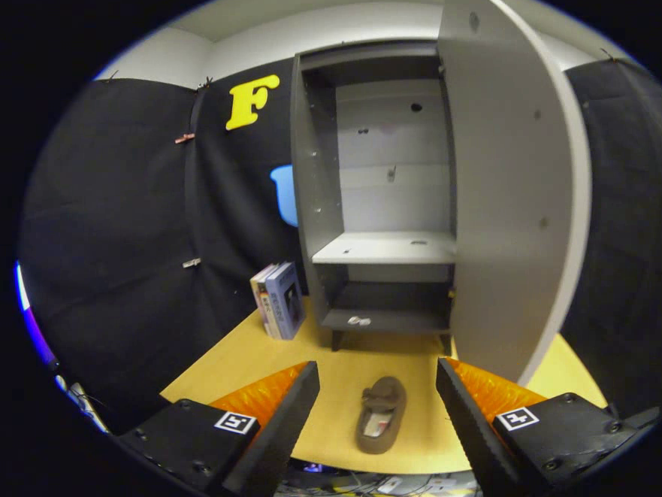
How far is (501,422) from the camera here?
4.4 centimetres

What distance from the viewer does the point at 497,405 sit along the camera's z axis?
5.9 cm

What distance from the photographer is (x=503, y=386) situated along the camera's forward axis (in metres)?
0.072

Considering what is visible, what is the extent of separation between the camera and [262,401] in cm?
8.3

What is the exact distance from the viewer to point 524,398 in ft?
0.187

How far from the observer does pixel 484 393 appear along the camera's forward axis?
0.233 feet
